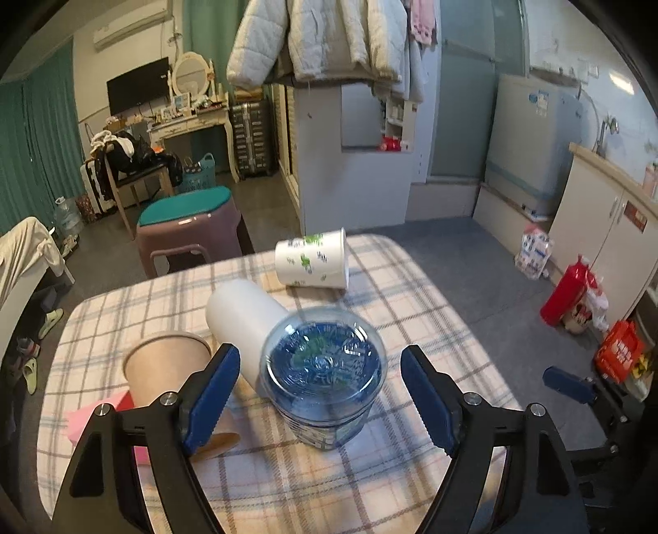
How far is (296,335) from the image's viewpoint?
135mm

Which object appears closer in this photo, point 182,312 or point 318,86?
point 182,312

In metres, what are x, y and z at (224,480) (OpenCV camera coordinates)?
(-0.080, 0.167, 0.152)

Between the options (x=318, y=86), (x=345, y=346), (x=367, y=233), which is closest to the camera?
(x=345, y=346)

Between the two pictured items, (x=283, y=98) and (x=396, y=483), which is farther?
(x=283, y=98)

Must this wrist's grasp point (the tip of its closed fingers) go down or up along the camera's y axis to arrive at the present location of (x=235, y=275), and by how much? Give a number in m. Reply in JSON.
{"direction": "up", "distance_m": 0.044}

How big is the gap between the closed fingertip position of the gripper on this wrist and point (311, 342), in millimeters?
5

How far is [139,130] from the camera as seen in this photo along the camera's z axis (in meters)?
1.666

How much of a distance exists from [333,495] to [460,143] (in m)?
1.665

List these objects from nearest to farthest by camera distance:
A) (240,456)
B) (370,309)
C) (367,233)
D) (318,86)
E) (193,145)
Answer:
(240,456), (370,309), (318,86), (367,233), (193,145)

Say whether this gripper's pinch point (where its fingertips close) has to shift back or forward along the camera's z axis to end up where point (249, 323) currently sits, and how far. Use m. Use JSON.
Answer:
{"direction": "forward", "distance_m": 0.067}

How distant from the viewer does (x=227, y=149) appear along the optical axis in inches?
80.03

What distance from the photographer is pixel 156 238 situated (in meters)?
0.602

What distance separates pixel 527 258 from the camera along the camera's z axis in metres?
1.069

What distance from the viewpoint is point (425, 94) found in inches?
37.09

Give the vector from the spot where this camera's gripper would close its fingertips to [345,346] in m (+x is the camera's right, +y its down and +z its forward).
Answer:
(0.014, 0.000, 0.001)

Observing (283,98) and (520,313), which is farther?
(283,98)

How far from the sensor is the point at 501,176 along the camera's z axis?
116.2cm

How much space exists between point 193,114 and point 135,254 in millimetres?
1283

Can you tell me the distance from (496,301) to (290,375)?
1.192 metres

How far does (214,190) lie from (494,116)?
163.8cm

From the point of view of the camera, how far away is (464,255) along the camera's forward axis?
1224 millimetres

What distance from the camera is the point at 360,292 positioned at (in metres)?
0.313

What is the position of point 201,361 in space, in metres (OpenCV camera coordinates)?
(-0.094, 0.064, 0.179)

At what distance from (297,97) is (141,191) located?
1905 millimetres

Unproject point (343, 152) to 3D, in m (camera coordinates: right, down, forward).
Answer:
(0.113, -0.605, 1.074)

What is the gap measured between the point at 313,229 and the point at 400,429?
4.003 feet
